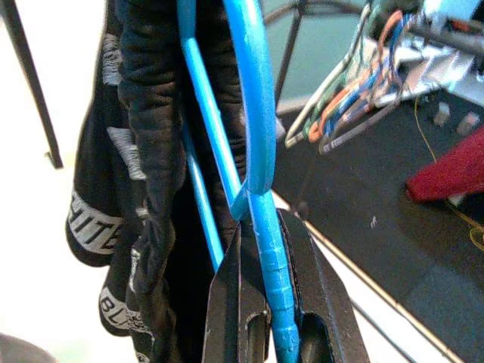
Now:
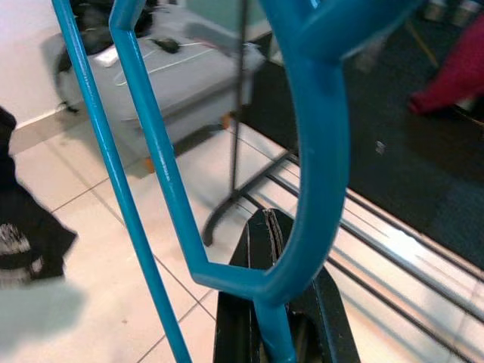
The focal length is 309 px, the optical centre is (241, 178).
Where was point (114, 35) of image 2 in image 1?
moved
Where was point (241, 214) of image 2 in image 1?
hidden
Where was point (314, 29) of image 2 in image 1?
moved
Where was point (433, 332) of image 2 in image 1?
out of view
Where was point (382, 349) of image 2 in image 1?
out of view
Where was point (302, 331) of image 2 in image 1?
on the gripper
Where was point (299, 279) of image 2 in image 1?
on the gripper
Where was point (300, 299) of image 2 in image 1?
on the gripper
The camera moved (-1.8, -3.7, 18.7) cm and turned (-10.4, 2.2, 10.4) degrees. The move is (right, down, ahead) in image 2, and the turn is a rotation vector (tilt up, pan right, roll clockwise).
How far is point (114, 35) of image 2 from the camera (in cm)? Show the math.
In image 1: it moved, so can't triangulate
Depth by eye ≈ 11.6 cm
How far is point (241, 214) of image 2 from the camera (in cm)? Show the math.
In image 1: hidden, so can't triangulate
Depth by eye ≈ 98.1 cm
